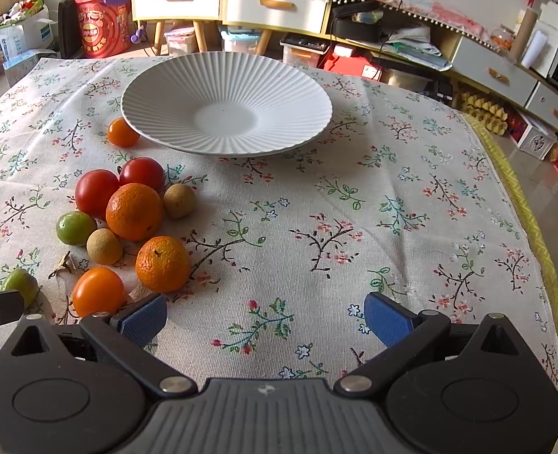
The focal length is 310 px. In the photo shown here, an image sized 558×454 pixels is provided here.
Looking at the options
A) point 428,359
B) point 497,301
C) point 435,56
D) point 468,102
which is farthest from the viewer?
point 468,102

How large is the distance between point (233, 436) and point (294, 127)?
27.0 cm

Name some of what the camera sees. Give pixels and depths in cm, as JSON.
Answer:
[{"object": "orange tomato", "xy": [98, 291], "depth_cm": 15.6}]

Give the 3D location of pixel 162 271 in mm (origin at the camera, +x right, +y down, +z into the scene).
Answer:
(-69, 27, 172)

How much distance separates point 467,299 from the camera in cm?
20.6

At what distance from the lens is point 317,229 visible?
0.757 feet

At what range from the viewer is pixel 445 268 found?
0.727 feet

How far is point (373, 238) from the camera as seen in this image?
0.755 feet

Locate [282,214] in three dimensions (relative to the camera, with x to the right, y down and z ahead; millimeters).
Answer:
(3, -10, 238)

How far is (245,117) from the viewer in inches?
12.12

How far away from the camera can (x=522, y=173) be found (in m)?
1.023

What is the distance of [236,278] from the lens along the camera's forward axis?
0.198 metres

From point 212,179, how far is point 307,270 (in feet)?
0.353

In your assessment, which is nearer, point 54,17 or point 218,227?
point 218,227

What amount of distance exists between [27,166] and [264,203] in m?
0.254

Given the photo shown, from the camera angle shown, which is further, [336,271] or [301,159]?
[301,159]

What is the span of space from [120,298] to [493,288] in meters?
0.290

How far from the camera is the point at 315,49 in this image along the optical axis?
101.6cm
